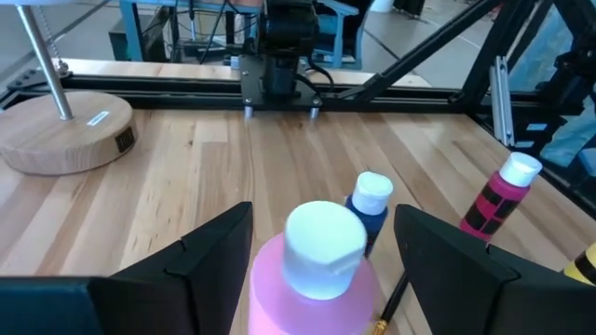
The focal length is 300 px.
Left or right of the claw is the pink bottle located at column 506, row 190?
right
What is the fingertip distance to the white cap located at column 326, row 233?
11 mm
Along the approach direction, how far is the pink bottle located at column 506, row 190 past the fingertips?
162 mm
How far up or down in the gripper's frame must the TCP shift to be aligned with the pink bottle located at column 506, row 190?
down: 59 mm
